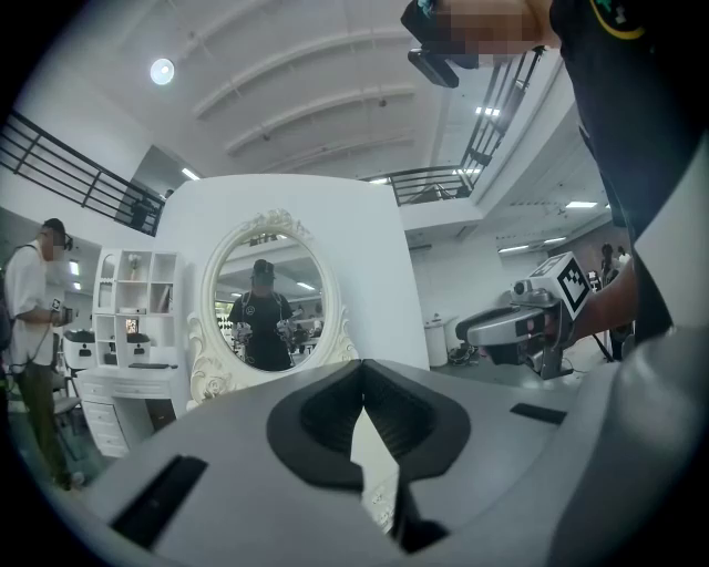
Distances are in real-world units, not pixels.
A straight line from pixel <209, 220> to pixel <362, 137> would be 4615 mm long.
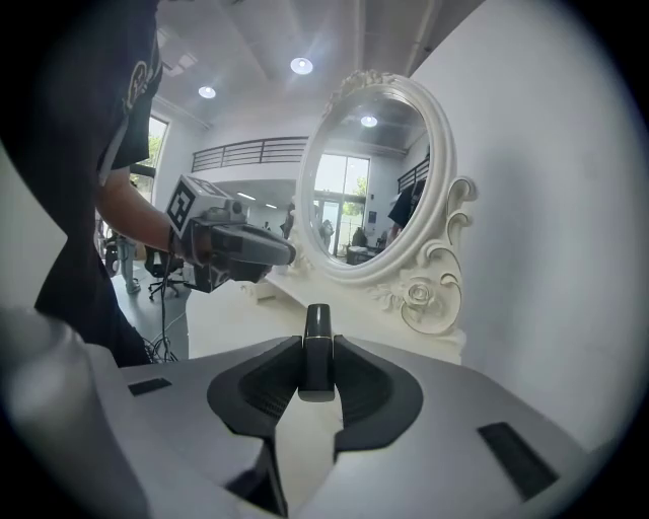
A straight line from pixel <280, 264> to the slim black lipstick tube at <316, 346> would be 108 mm long.
